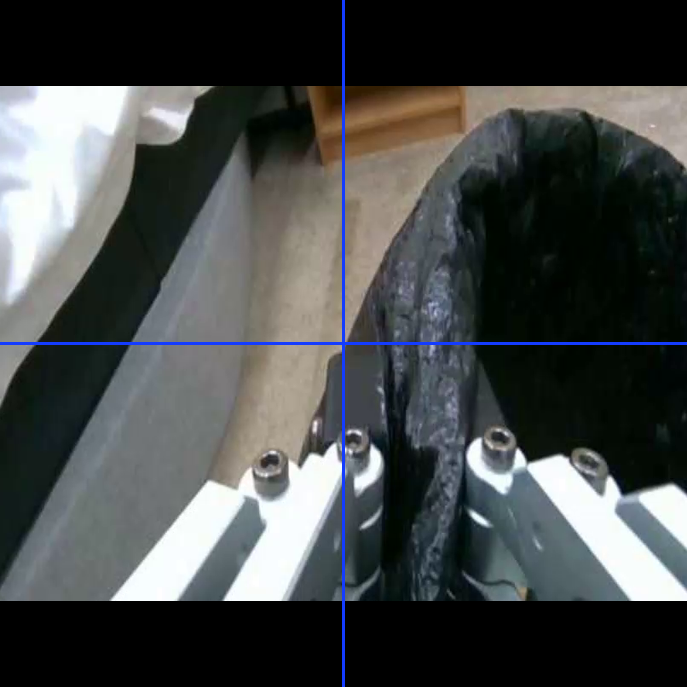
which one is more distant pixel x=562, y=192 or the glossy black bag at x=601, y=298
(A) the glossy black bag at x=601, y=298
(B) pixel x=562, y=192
A
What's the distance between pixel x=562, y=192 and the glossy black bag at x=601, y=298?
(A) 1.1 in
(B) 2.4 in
B
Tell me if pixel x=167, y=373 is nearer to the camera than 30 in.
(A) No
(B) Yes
B
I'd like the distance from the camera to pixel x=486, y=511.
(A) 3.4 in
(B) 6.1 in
A
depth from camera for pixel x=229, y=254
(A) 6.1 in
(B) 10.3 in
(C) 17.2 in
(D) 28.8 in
D
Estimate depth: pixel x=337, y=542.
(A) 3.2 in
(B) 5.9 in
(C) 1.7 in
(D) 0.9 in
A
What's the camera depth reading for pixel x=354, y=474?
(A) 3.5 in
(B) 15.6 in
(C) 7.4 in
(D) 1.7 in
A
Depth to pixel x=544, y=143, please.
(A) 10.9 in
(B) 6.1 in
B
